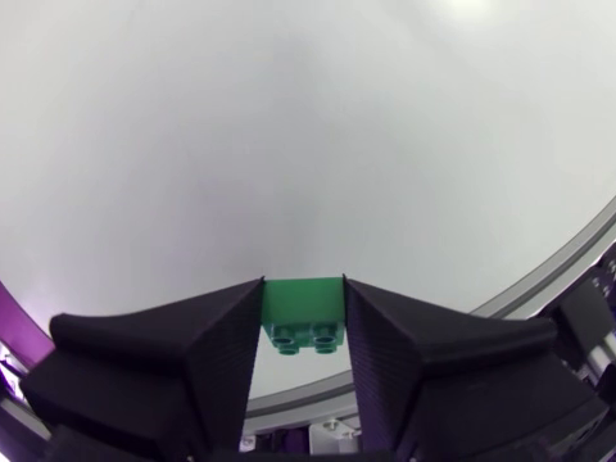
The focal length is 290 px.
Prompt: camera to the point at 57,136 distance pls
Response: About 133 millimeters

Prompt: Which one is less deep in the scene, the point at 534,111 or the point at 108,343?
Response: The point at 108,343

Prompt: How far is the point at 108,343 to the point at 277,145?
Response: About 129 millimeters

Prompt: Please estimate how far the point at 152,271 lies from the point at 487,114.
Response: About 244 millimeters

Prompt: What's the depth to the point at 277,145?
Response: About 148 millimeters

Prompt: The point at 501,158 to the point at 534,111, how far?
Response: About 45 millimeters

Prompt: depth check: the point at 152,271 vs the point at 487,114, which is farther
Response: The point at 152,271

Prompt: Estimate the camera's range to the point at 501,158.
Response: About 154 millimeters

